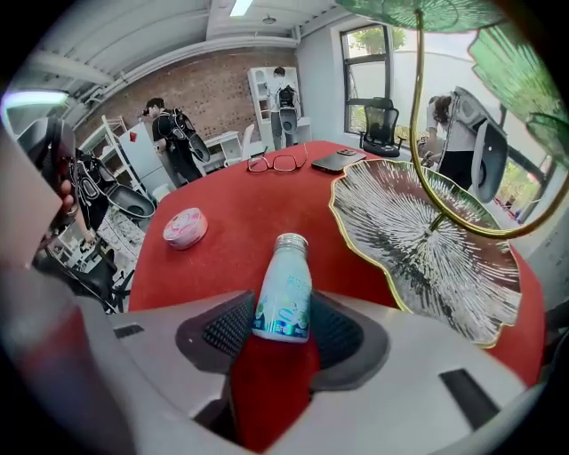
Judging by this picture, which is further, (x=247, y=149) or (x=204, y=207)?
(x=247, y=149)

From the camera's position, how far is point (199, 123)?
2.097 metres

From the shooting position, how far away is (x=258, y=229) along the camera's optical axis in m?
0.170

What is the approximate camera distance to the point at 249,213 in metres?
0.198

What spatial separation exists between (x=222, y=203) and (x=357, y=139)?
3.018 m

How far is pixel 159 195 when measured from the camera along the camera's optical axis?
1819 millimetres

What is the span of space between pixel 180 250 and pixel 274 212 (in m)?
0.158

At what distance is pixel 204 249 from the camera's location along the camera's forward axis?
0.167 meters

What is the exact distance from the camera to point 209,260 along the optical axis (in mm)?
153

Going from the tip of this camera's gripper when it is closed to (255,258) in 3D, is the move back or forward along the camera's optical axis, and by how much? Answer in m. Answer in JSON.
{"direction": "forward", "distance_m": 0.036}

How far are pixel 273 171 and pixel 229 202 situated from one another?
0.374ft

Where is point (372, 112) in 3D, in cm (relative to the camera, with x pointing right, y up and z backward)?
(128.2, 161.9, -136.4)

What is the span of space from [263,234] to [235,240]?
39 mm

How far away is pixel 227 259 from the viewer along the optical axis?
148 mm

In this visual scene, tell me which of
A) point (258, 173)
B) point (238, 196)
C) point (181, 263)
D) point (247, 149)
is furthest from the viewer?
point (247, 149)

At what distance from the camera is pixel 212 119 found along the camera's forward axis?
2.175 metres

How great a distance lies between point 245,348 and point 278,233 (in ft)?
0.393

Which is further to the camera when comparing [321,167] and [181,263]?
[321,167]

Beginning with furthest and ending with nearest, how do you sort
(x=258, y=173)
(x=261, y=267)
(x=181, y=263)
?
(x=258, y=173) > (x=181, y=263) > (x=261, y=267)

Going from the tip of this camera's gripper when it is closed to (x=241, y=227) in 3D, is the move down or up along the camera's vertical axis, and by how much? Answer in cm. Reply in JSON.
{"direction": "up", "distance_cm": 5.1}

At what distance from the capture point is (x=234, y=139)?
2142 mm

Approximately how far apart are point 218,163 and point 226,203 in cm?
308.6

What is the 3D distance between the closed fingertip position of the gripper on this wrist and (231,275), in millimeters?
54

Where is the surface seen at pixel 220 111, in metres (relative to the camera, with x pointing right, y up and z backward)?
(-1.309, 2.373, -2.145)

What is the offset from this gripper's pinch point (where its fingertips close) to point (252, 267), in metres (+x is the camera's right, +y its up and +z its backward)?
(-0.025, 0.010, -0.029)

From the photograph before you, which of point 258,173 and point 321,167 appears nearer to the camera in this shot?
point 321,167

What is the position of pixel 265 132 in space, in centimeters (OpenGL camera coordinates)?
(-39.7, 208.0, -265.5)
